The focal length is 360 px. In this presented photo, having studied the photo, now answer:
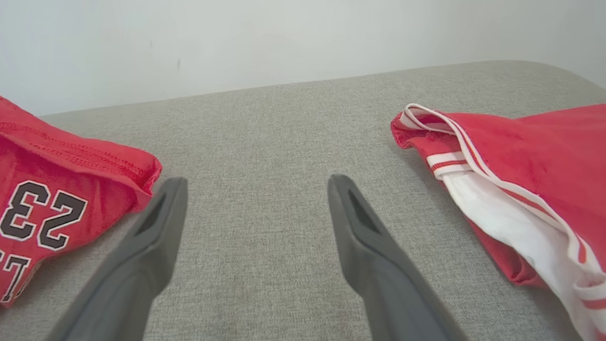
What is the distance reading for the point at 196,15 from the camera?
0.504 metres

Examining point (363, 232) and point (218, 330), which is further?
point (218, 330)

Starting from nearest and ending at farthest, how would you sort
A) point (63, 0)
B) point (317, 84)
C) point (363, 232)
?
1. point (363, 232)
2. point (317, 84)
3. point (63, 0)

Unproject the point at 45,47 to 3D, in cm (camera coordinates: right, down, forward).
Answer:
(-38.9, -18.7, 49.9)

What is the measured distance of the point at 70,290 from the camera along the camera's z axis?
18.0 cm

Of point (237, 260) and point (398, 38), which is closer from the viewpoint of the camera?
point (237, 260)

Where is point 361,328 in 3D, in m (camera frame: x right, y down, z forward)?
(0.027, 0.072, 0.162)

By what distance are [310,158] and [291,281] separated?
107 millimetres

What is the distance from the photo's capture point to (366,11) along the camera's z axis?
525mm

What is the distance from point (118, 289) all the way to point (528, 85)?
1.373 feet

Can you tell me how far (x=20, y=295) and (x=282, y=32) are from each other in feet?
1.517

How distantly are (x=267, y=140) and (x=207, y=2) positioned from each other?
1.031 feet

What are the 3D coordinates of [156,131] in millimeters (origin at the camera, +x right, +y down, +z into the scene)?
(-139, -37, 325)

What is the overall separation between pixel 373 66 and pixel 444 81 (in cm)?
20.4

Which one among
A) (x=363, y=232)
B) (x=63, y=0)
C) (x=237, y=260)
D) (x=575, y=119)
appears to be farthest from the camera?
(x=63, y=0)

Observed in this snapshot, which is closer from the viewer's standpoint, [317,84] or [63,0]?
[317,84]

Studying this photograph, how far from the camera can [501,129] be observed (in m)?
0.229

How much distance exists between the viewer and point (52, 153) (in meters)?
0.184

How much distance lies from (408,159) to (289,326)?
150mm

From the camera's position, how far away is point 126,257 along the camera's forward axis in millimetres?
76

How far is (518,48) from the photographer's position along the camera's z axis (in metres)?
0.575

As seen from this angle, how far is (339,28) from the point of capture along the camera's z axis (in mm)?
534

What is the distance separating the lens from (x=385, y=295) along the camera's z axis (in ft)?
0.245
